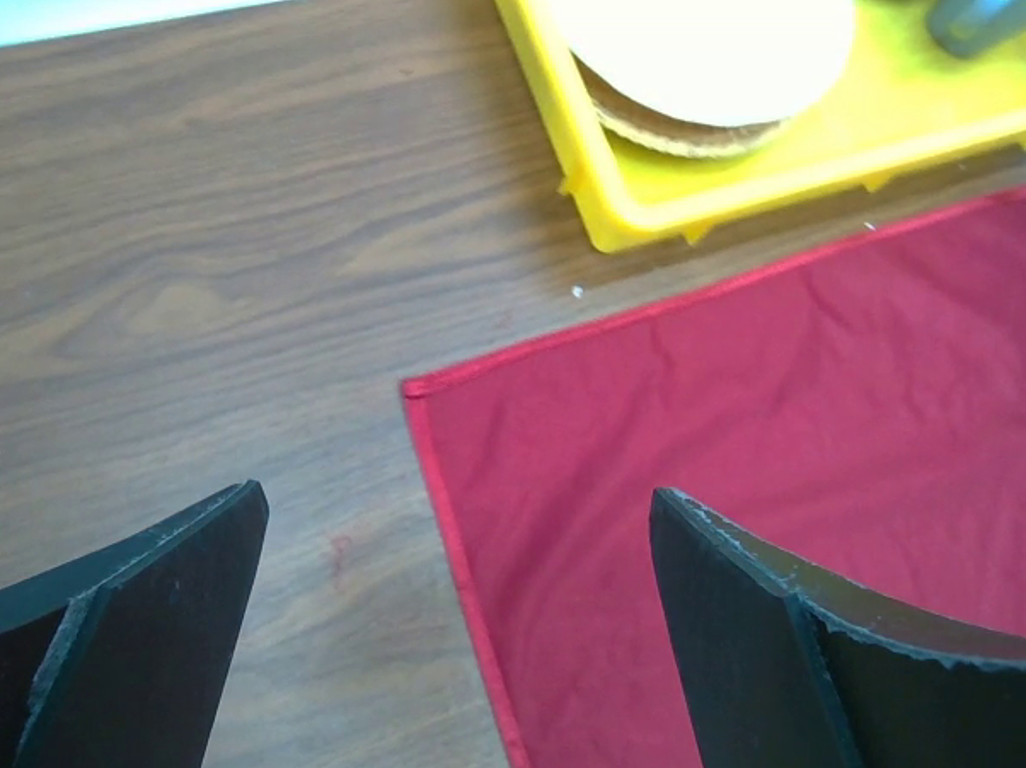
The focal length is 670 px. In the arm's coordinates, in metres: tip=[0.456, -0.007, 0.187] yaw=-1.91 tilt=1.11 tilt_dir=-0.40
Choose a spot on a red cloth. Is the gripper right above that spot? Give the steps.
Red cloth: at (830, 395)
Where the gripper would land: (423, 540)
Error right in the image ≈ 0.222 m
Error up in the image ≈ 0.078 m
Image right, in the arm's axes = (cos(yaw), sin(yaw)) = (cos(-1.91), sin(-1.91)) = (-0.333, -0.943)
Image up, in the arm's axes = (-sin(yaw), cos(yaw)) = (0.943, -0.333)
Move = error right × image right + error up × image up = 0.222 × (-0.333, -0.943) + 0.078 × (0.943, -0.333) = (0.000, -0.235) m
Target = tip + move = (0.456, -0.007) + (0.000, -0.235) = (0.456, -0.242) m
Distance to move = √(0.000² + (-0.235)²) = 0.235 m
Lined up (within 0.02 m)? 0.235 ≥ 0.02, so no
